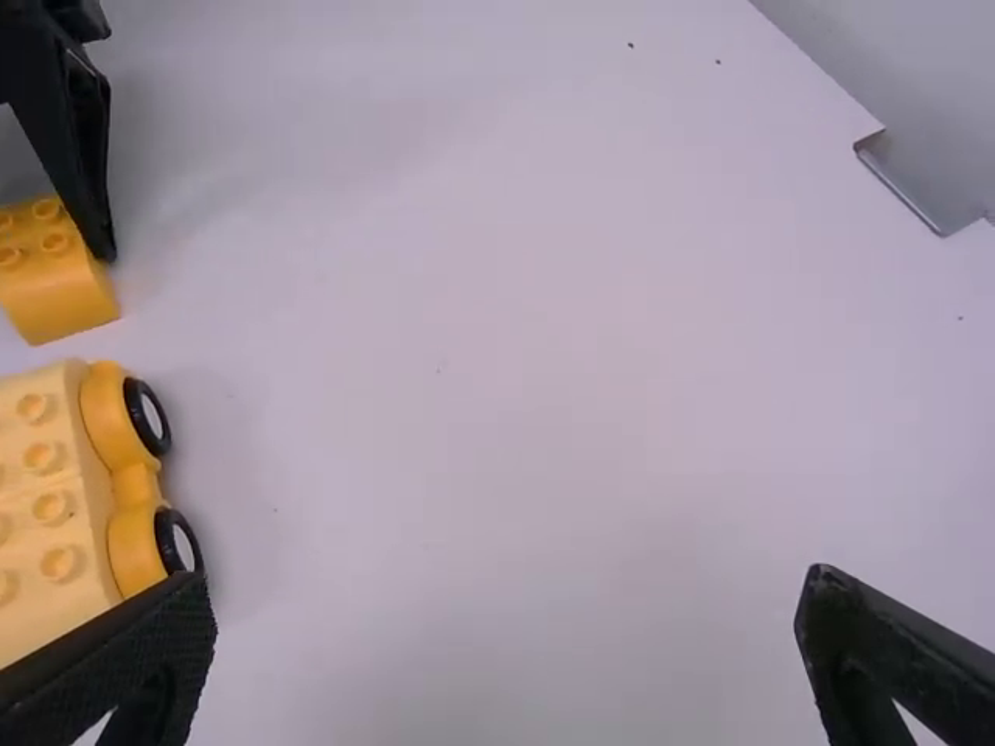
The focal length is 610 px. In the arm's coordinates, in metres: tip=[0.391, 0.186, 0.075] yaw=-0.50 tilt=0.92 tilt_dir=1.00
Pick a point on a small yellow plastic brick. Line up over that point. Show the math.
Small yellow plastic brick: pixel (56, 294)
Where the gripper would land: (473, 646)
Gap right in the picture ~ -0.155 m
Gap up in the picture ~ 0.115 m
Picture right, in the arm's axes = (cos(yaw), sin(yaw)) = (cos(-0.50), sin(-0.50)) = (0.878, -0.479)
Picture up, in the arm's axes = (-sin(yaw), cos(yaw)) = (0.479, 0.878)
Move = gap right * picture right + gap up * picture up = -0.155 * (0.878, -0.479) + 0.115 * (0.479, 0.878) = (-0.081, 0.175) m
New position = tip + move = (0.391, 0.186) + (-0.081, 0.175) = (0.310, 0.361) m
Length of the move = sqrt((-0.081)**2 + 0.175**2) = 0.193 m
Lined up before moving (within 0.02 m)? 0.193 >= 0.02, so no
